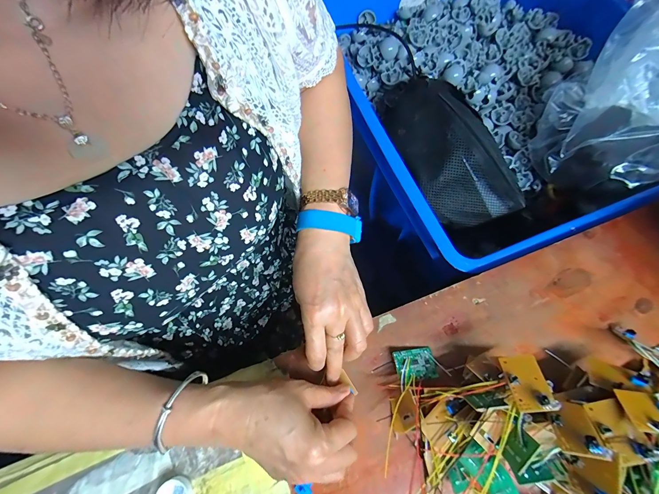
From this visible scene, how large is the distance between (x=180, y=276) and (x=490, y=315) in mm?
320

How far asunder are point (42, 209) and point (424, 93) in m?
0.47

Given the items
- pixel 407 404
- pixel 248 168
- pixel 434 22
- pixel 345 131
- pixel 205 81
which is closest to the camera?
pixel 205 81

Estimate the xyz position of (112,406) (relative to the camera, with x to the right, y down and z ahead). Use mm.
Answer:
(-171, 125, 227)

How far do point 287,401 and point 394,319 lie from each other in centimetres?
15.0

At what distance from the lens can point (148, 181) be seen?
0.18 meters

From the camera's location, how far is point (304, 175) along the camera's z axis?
314 mm

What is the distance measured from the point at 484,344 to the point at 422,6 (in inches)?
29.22

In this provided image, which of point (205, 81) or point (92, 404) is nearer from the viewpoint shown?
point (205, 81)

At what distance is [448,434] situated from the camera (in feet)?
0.86

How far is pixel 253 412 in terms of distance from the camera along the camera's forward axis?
8.89 inches

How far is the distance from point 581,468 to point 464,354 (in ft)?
0.38

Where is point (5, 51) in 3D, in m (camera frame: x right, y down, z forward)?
(-0.137, -0.083, 0.122)

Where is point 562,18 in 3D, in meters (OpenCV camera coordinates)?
(0.527, -0.516, 0.654)

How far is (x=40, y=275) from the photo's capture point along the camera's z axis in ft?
0.52

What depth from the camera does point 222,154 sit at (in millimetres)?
200

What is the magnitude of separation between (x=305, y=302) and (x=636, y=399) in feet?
0.98

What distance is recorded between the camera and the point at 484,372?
0.908 ft

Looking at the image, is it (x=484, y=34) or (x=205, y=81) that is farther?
(x=484, y=34)

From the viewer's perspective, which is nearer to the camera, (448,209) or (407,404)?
(407,404)

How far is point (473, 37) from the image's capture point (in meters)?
0.61

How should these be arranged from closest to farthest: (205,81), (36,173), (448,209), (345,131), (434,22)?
(36,173), (205,81), (345,131), (448,209), (434,22)

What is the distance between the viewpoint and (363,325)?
0.942 ft
